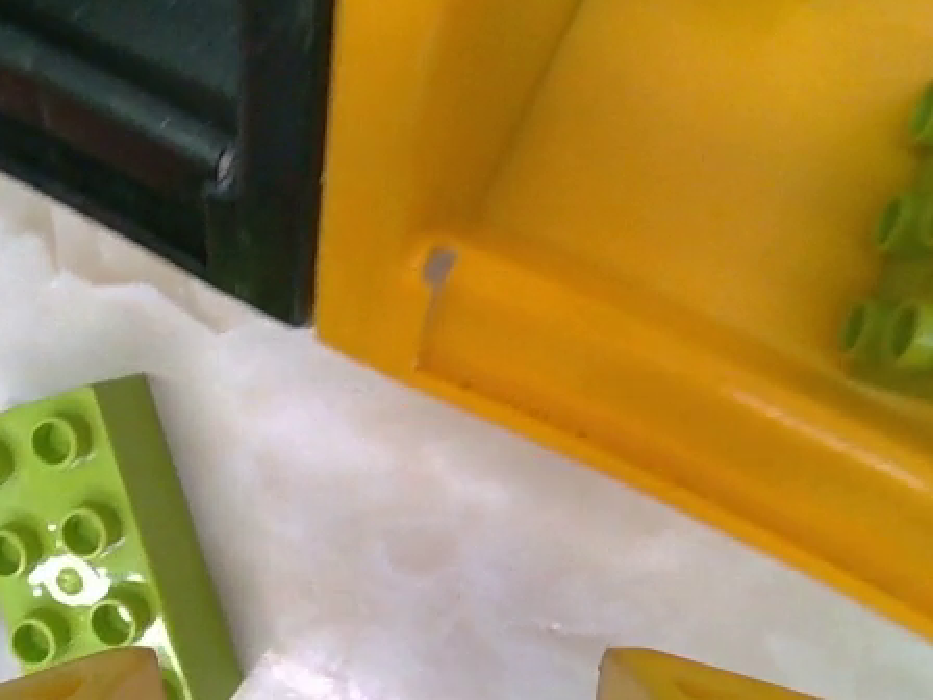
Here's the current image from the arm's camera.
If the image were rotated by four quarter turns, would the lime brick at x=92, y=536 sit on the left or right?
left

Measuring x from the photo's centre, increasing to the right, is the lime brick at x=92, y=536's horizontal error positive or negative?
negative

